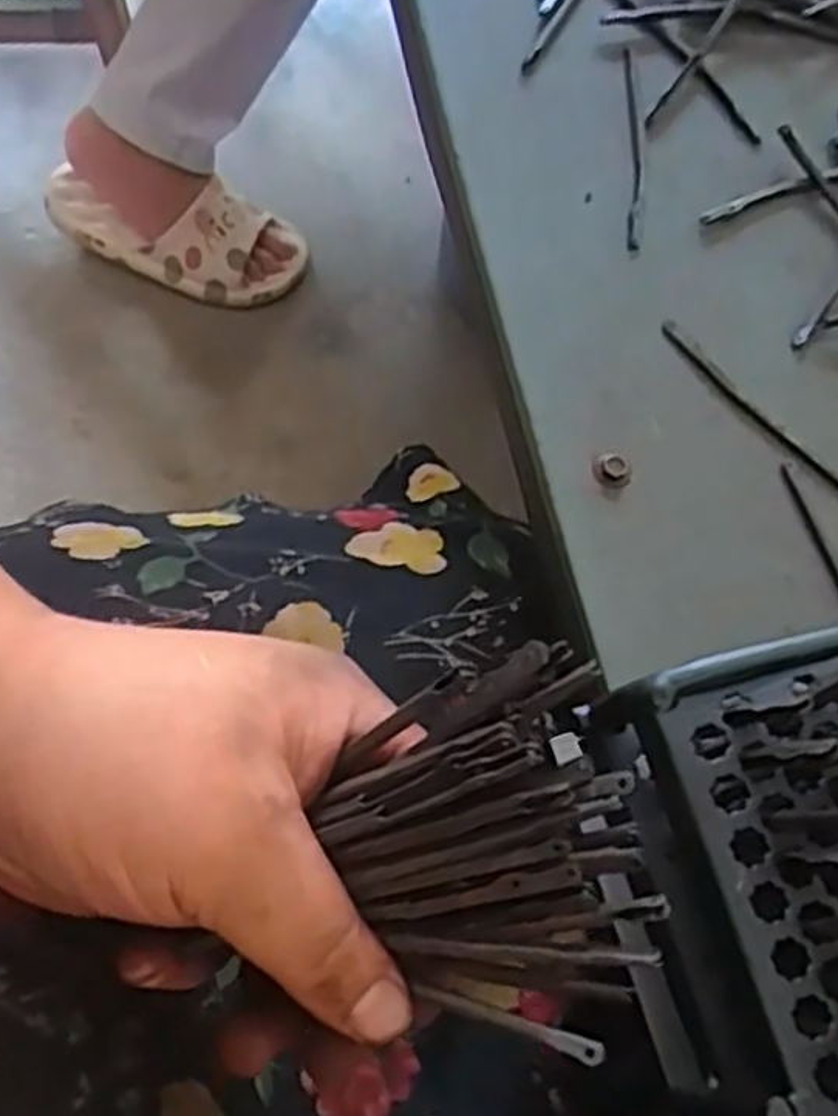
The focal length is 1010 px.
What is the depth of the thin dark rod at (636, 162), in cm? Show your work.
Opposite edges: (630, 49), (633, 253)
True size: about 8.2 cm
Size in the image = sqrt((633 - 630)^2 + (253 - 49)^2) = 204 px
Depth = focal length * true size / size in the image = 1010 * 8.2 / 204 = 40.6 cm
